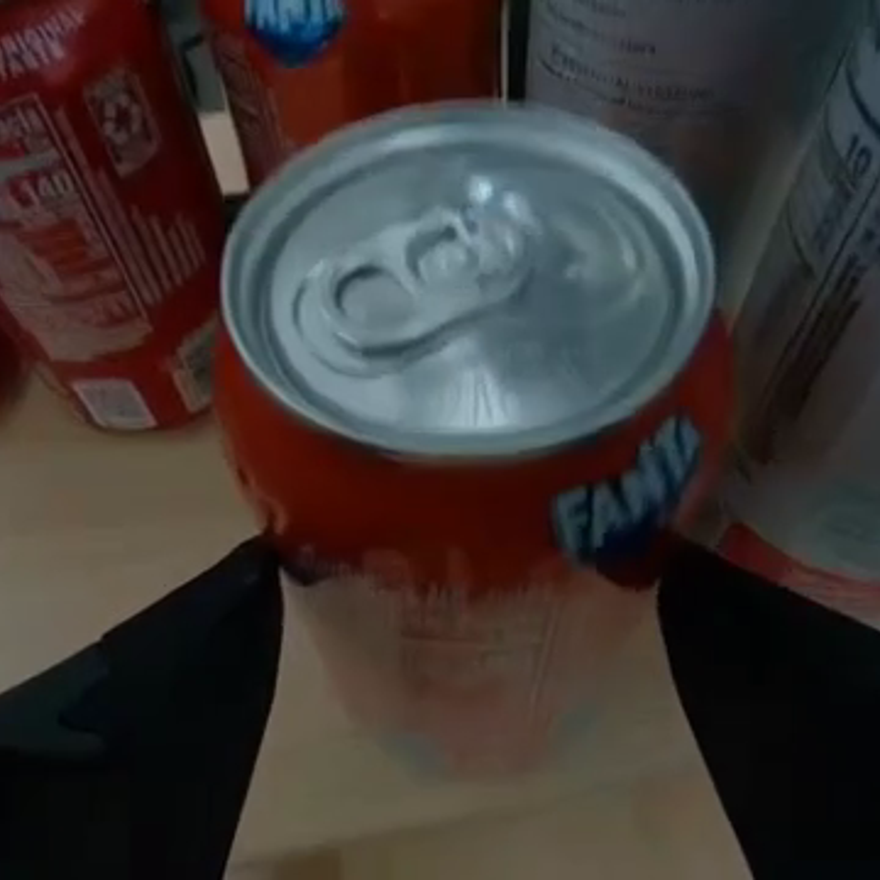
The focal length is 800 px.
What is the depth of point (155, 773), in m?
0.064
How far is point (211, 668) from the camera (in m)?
0.076
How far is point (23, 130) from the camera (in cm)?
14.4
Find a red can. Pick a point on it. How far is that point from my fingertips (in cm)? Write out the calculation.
Where the fingertips would meet: at (479, 585), depth ~ 11.0 cm
Red can: at (328, 62), depth ~ 14.9 cm
Forward = object depth - fingertip depth = 14.9 - 11.0 = 3.9 cm
Right of the fingertips ~ -2.5 cm
Down from the fingertips ~ -9.2 cm
Total distance = sqrt(forward**2 + right**2 + down**2) = sqrt(3.9**2 + (-2.5)**2 + (-9.2)**2) = 10.3 cm
